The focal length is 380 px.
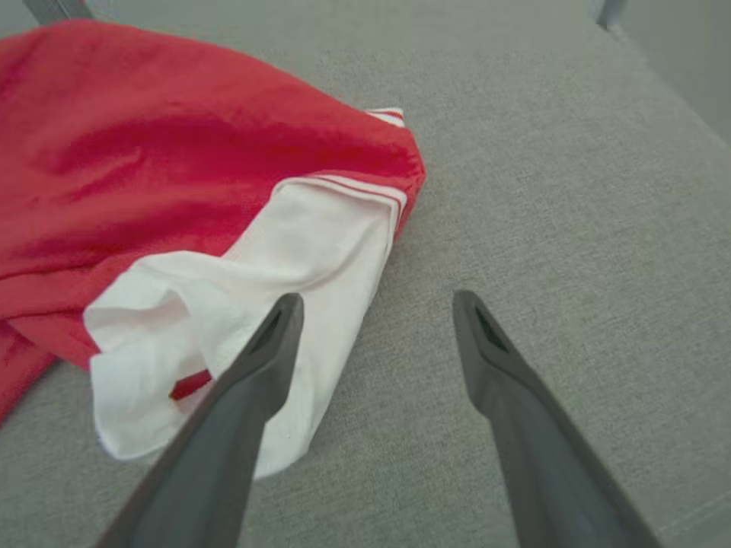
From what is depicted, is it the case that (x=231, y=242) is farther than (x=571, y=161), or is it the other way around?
(x=571, y=161)

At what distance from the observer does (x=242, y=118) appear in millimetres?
182

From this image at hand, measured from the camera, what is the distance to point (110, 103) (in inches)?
7.65

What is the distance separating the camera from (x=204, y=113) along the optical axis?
183 millimetres

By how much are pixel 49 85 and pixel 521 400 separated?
276 millimetres

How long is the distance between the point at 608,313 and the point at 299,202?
0.510ft

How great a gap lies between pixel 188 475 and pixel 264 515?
111 mm

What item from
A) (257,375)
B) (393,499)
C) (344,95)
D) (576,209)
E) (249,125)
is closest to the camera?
(257,375)

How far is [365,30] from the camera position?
0.290 meters

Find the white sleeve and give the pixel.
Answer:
(241,304)

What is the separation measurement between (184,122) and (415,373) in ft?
0.548

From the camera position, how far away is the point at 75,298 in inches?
6.58

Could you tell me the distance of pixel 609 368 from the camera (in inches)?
6.76

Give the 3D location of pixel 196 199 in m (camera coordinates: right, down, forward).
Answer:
(-0.086, -0.038, 0.190)

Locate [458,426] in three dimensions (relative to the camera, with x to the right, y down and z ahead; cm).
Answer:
(4.0, 6.6, 16.2)

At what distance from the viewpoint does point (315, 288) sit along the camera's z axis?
15.7 centimetres

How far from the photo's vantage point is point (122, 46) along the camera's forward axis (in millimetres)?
196

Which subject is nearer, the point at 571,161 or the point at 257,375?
the point at 257,375
